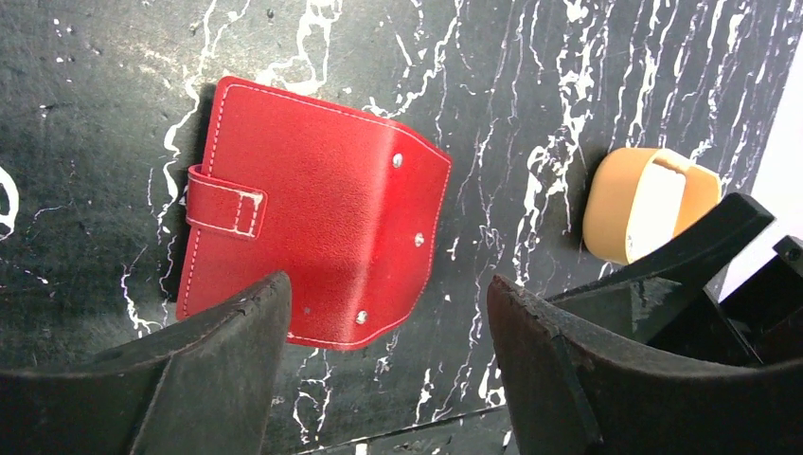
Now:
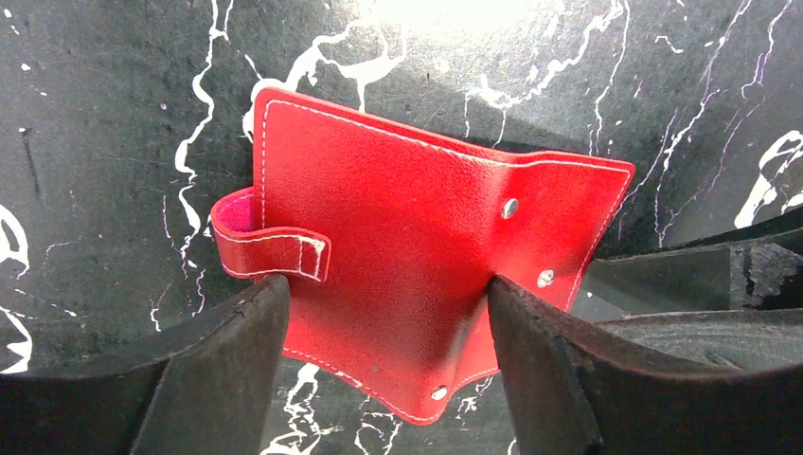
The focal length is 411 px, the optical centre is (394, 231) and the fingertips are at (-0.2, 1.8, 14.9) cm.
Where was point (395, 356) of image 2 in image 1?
[322, 297]
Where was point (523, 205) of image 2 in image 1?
[404, 162]
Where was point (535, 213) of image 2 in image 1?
[410, 176]
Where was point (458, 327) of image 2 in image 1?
[371, 264]
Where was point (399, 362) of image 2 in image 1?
[326, 302]
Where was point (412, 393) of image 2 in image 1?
[339, 322]
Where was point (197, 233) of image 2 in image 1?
[174, 201]
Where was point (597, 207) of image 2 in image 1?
[440, 186]
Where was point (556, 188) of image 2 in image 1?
[420, 161]
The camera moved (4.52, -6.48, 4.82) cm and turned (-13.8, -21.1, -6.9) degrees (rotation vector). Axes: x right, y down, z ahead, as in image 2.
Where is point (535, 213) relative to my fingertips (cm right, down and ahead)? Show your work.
In image 1: (410, 176)
Lens distortion: small
Without the rotation = (410, 176) rotated by (13.8, 21.1, 6.9) degrees = (593, 71)
Disparity in y = 71 − 213 = -142 px
Pixels from centre = 71 − 231 = -160 px
Depth = (focal length × move down − pixels from centre × move ahead) / disparity = (411 × (-6.48) − (-160) × 4.82) / (-142) = (-2663.28 − (-771.2)) / (-142) = -1892.08 / (-142) = 13.3 cm
Right of the camera = (x − centre x) × depth / focal length = (535 − 394) × 13.3 / 411 = 4.6 cm
Down from the camera = (y − centre y) × depth / focal length = (213 − 231) × 13.3 / 411 = -0.6 cm
From the fingertips = (right, down, depth) − fingertips = (4.6, -0.6, 13.3) − (-0.2, 1.8, 14.9) = (4.8, -2.4, -1.6) cm
Is that point where the fingertips would close? no
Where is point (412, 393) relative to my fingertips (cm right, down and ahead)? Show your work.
In image 1: (339, 322)
Lens distortion: small
Without the rotation = (339, 322) rotated by (13.8, 21.1, 6.9) degrees = (488, 223)
Disparity in y = 223 − 393 = -170 px
Pixels from centre = 223 − 231 = -8 px
Depth = (focal length × move down − pixels from centre × move ahead) / disparity = (411 × (-6.48) − (-8) × 4.82) / (-170) = (-2663.28 − (-38.56)) / (-170) = -2624.72 / (-170) = 15.4 cm
Right of the camera = (x − centre x) × depth / focal length = (412 − 394) × 15.4 / 411 = 0.7 cm
Down from the camera = (y − centre y) × depth / focal length = (393 − 231) × 15.4 / 411 = 6.1 cm
From the fingertips = (right, down, depth) − fingertips = (0.7, 6.1, 15.4) − (-0.2, 1.8, 14.9) = (0.9, 4.3, 0.5) cm
Is that point where the fingertips would close? no
